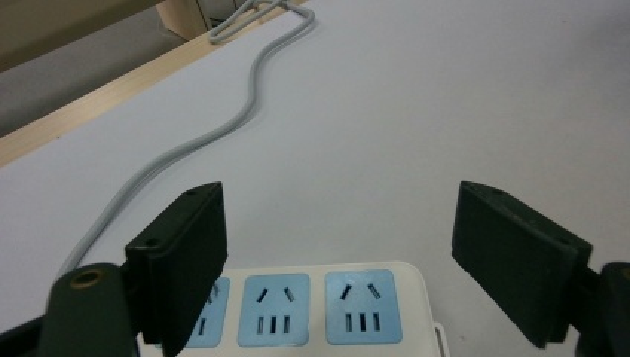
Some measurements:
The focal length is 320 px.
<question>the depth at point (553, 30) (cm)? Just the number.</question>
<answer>33.3</answer>
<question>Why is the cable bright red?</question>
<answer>The cable is actually grey, not red.</answer>
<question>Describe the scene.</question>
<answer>A white power strip with light blue socket panels lies on a pale tabletop, partly cut off at the bottom of the view. A grey cable runs across the left side of the table toward its wood-coloured edge. Two black gripper fingers reach in from the left and right.</answer>
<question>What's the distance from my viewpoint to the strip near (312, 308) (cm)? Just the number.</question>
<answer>15.8</answer>
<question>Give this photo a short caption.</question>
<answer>Gripper above a power strip on a table</answer>
